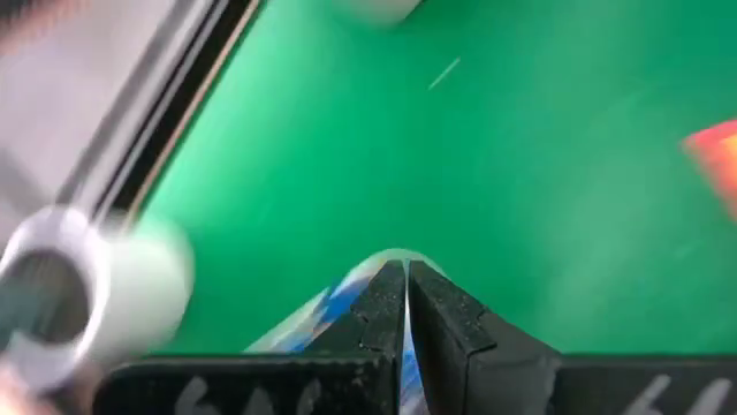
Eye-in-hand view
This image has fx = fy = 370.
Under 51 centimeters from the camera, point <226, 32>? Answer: yes
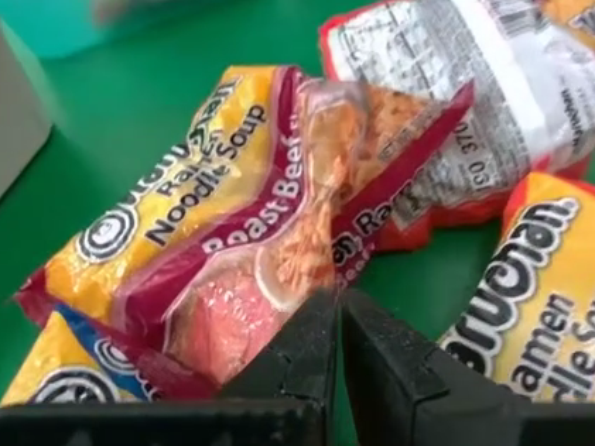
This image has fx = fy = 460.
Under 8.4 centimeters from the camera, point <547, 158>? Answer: no
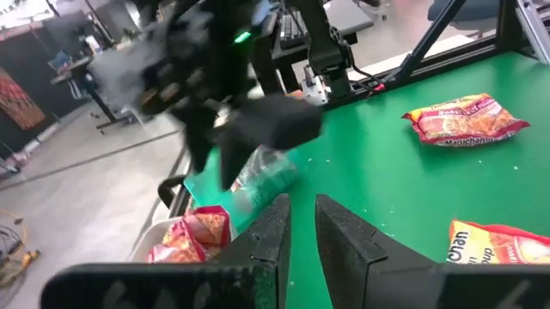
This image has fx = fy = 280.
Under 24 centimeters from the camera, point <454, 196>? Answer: no
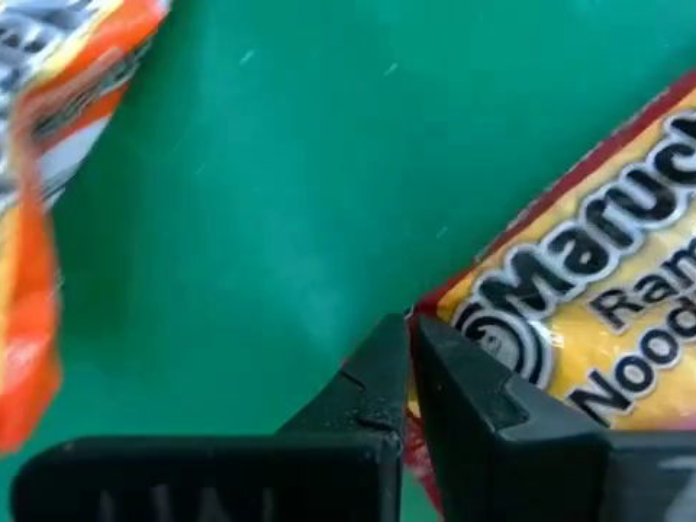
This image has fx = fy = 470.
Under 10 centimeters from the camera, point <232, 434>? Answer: no
